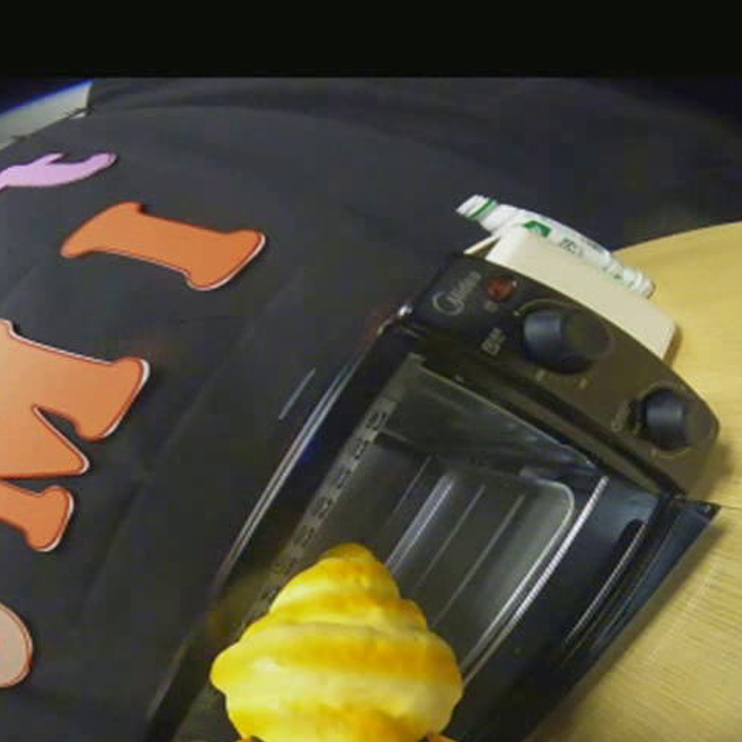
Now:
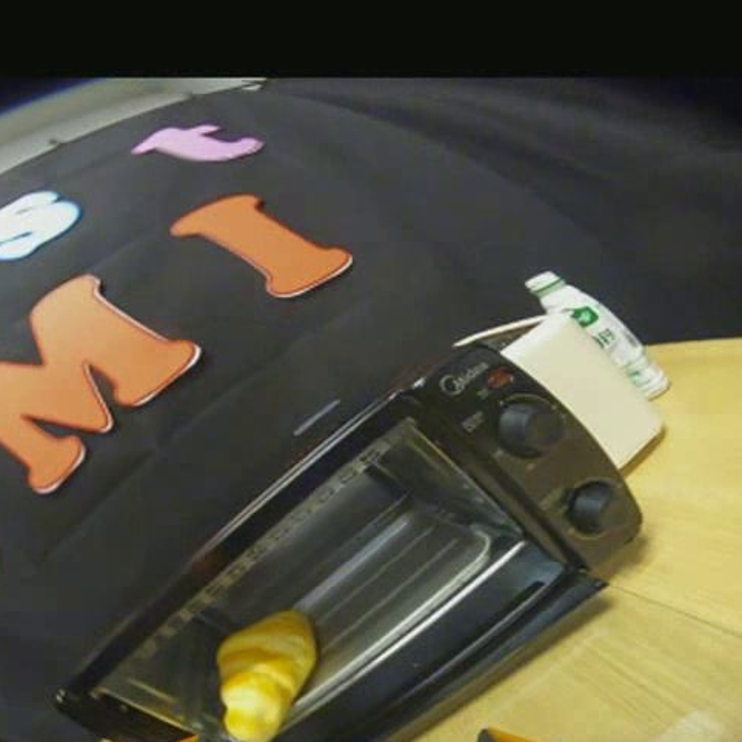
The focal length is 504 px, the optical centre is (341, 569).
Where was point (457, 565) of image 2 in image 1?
[536, 521]
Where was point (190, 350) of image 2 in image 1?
[137, 366]
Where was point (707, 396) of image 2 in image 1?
[710, 270]
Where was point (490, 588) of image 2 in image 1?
[586, 539]
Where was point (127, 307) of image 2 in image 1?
[51, 340]
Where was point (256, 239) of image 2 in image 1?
[155, 241]
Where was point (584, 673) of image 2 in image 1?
[716, 616]
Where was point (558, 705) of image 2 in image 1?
[698, 662]
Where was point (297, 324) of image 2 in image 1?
[236, 312]
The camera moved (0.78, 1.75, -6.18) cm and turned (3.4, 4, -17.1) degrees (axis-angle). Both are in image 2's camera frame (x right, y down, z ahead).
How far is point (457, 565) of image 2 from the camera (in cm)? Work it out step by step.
Match in image 1: (536, 521)
Lens distortion: too large to triangulate
Depth by eye ~ 30.7 cm
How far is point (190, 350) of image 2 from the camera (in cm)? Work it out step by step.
Match in image 1: (137, 366)
Lens distortion: too large to triangulate
Depth by eye ~ 69.3 cm
